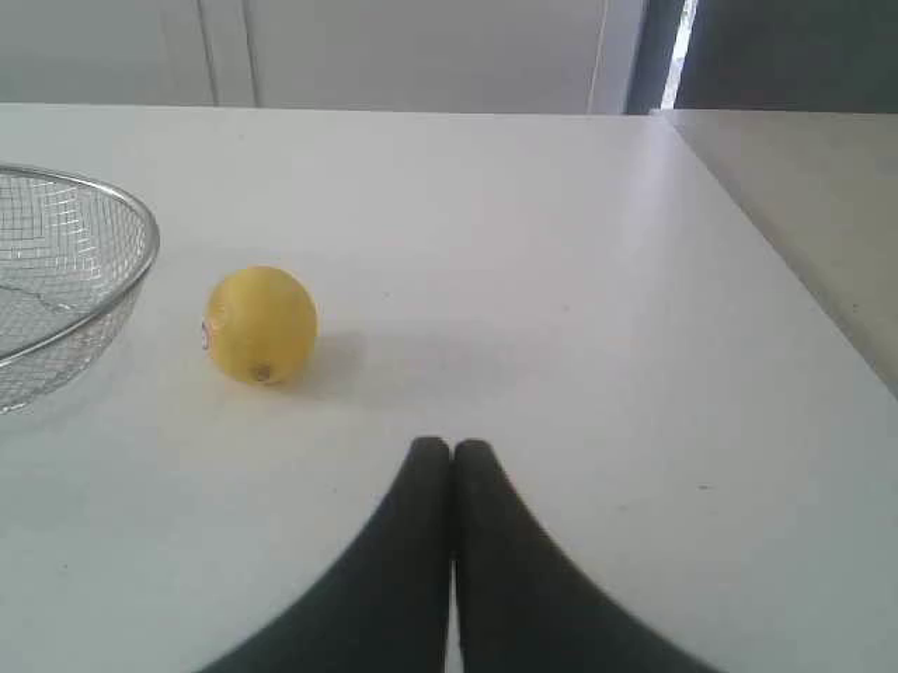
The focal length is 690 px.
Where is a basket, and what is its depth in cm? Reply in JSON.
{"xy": [70, 279], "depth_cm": 42.3}
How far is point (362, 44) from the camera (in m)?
1.07
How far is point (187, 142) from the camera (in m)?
0.63
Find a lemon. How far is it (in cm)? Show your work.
Pixel: (261, 324)
Edge pixels: (260, 267), (260, 384)
Size in pixels = 384 − 267 = 117 px
Physical size ≈ 6.1 cm
Distance from the camera = focal length × physical size / size in pixels = 690 × 6.1 / 117 = 36.0 cm
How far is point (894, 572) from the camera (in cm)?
29.2
